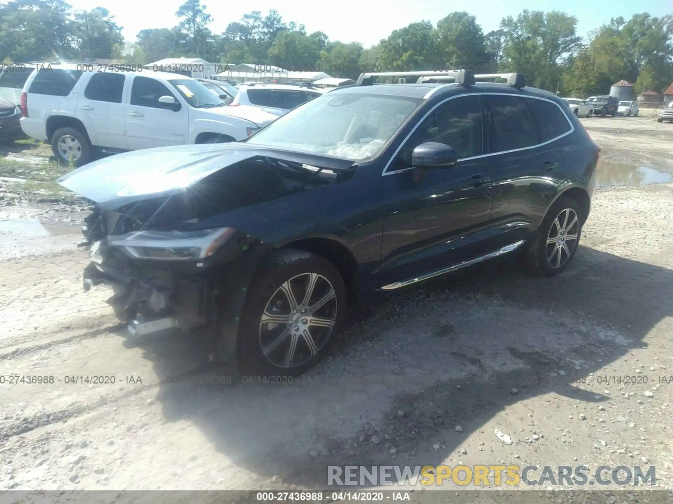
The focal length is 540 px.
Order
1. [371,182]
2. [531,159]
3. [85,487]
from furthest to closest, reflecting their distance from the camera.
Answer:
[531,159] > [371,182] > [85,487]

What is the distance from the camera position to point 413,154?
3904 millimetres

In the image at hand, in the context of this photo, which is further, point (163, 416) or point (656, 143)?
point (656, 143)

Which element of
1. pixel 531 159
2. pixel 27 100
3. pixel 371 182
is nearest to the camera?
pixel 371 182

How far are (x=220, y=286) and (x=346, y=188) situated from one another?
43.1 inches

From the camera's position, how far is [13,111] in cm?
1303

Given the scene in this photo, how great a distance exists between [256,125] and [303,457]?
6962 millimetres

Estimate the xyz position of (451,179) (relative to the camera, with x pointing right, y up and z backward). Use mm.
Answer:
(918, 582, -4348)

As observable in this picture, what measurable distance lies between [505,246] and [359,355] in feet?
6.52

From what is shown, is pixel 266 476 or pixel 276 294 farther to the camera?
pixel 276 294

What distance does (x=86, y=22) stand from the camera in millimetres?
52219

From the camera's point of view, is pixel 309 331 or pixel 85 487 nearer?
pixel 85 487

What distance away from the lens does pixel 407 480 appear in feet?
9.25

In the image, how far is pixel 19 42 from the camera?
48188 millimetres

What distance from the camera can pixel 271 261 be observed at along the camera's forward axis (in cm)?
333

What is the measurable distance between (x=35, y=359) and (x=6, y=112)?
1160 cm

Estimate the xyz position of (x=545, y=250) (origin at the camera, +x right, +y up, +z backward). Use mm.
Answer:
(2129, 20, -5543)

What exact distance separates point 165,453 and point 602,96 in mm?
50500

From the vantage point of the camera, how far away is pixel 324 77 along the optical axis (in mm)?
37594

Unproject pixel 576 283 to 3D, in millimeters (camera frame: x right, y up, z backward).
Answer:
(2488, -325, -5629)

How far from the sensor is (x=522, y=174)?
16.5 feet

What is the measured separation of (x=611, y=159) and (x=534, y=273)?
41.5 ft

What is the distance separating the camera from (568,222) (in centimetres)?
577
